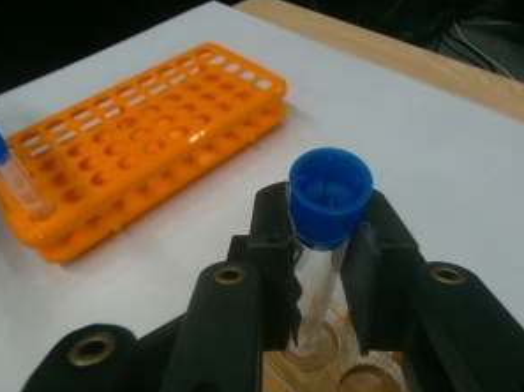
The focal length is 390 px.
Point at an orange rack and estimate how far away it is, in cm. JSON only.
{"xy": [143, 133], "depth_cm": 31.6}
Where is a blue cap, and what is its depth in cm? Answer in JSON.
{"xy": [330, 196], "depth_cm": 8.6}
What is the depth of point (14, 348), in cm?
24.8
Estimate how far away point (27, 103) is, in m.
0.44
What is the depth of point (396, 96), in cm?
39.6
